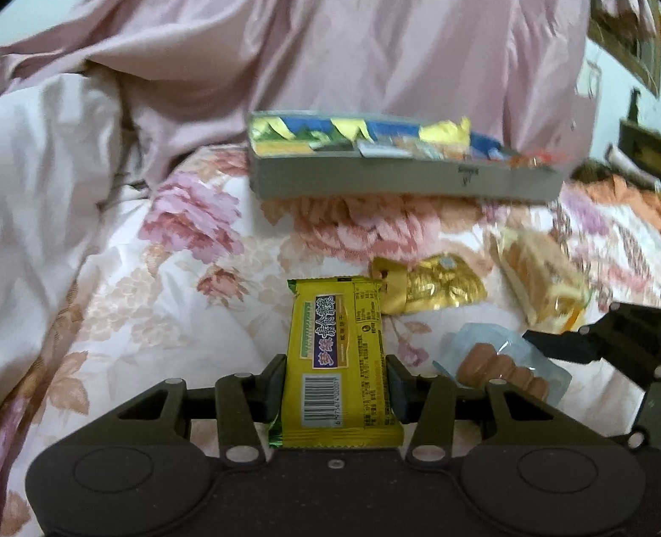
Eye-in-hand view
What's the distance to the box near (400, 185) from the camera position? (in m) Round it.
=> About 0.25 m
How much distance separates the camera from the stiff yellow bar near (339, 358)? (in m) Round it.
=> About 0.14 m
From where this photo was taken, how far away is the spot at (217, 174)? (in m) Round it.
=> About 0.29 m
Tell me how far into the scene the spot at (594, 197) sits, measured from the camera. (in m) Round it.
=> About 0.56 m
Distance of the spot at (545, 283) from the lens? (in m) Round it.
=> About 0.21 m
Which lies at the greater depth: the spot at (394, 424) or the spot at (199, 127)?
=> The spot at (199, 127)
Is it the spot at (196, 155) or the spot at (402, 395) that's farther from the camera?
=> The spot at (196, 155)
